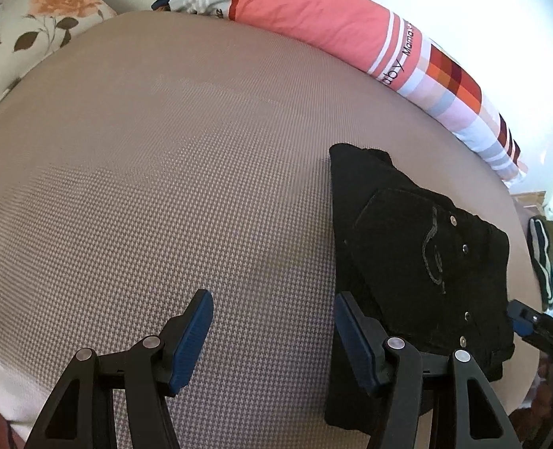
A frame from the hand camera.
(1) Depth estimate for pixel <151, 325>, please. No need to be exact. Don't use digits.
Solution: One hundred twenty millimetres.
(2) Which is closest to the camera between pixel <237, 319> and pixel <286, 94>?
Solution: Pixel <237, 319>.
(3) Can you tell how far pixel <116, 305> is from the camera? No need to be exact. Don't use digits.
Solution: One hundred eighteen millimetres.
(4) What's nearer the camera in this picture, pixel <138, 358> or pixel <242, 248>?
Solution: Pixel <138, 358>.
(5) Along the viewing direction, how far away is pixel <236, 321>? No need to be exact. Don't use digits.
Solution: One hundred thirty-nine millimetres.
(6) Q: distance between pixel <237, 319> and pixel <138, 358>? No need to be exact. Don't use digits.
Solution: Eighty-one millimetres.
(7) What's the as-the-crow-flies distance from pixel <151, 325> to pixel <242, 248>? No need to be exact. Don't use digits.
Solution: Seventy-seven millimetres.
